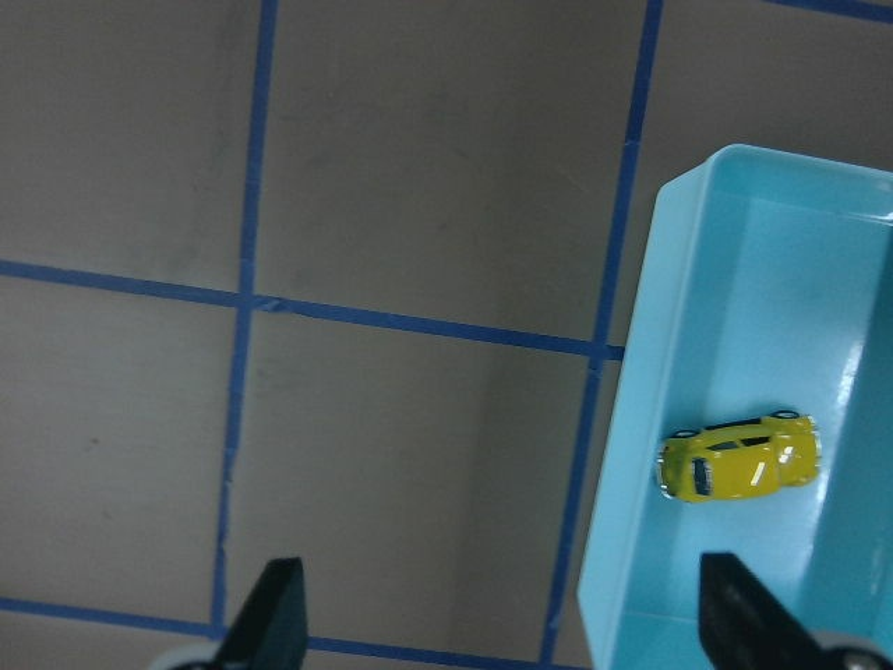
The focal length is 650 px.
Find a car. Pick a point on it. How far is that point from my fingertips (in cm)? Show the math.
Where the fingertips would meet: pixel (498, 573), depth ≈ 16.0 cm
Car: pixel (751, 457), depth ≈ 41.0 cm
Forward = object depth - fingertip depth = 41.0 - 16.0 = 25.0 cm
Right of the fingertips ≈ 17.8 cm
Down from the fingertips ≈ 2.0 cm
Straight-line distance = √(forward² + right² + down²) = √(25.0² + 17.8² + 2.0²) = 30.8 cm
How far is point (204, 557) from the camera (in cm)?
45.9
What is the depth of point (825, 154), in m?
0.419
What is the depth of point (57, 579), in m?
0.460
